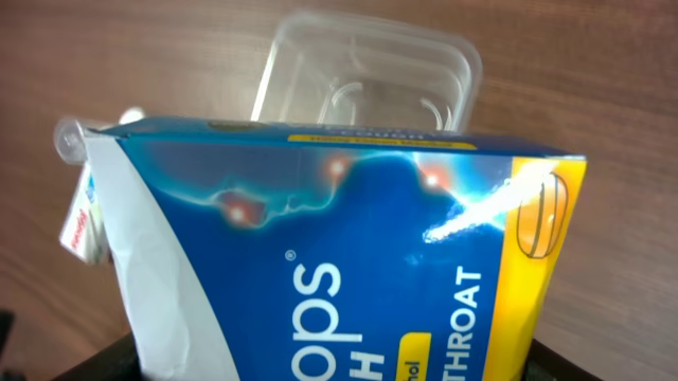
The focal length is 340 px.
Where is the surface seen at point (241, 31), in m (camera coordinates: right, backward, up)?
(-0.095, -0.344, 0.160)

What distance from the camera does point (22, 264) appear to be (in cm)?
45.0

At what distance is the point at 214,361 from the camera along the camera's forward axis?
0.06 metres

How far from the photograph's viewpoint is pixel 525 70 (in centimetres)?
26.9

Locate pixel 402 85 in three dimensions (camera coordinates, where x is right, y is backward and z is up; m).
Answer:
(0.058, -0.298, 0.091)

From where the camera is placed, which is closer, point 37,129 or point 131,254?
point 131,254

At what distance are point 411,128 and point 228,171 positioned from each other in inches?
10.29

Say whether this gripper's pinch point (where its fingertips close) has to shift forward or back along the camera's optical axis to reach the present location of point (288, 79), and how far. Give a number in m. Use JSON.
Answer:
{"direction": "forward", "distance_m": 0.140}

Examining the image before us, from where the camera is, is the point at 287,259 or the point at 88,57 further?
the point at 88,57

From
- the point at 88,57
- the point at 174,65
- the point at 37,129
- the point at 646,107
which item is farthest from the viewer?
the point at 37,129

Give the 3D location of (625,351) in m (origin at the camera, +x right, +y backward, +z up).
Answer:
(0.216, -0.254, -0.121)

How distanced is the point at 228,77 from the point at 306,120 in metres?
0.10

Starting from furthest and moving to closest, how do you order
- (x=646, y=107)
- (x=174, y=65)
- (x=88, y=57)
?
(x=88, y=57)
(x=174, y=65)
(x=646, y=107)

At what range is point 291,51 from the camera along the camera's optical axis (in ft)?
0.74

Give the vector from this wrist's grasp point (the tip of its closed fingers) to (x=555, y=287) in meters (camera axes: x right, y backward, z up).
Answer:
(0.172, -0.171, -0.042)

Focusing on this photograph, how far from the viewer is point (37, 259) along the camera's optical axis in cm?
44.1

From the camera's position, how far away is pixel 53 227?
431 millimetres

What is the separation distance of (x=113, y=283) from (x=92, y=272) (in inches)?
1.40

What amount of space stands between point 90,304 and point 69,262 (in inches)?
2.33

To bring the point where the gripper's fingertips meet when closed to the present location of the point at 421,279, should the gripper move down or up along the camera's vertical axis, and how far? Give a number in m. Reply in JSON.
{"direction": "up", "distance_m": 0.020}

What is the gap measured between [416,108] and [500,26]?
9.0 centimetres

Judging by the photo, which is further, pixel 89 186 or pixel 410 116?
pixel 89 186

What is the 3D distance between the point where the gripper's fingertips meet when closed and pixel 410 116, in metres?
0.23

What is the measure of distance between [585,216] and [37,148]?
0.60 metres

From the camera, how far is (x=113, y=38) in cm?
39.4

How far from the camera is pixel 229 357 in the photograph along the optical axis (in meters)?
0.06

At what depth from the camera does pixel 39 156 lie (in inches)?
17.14
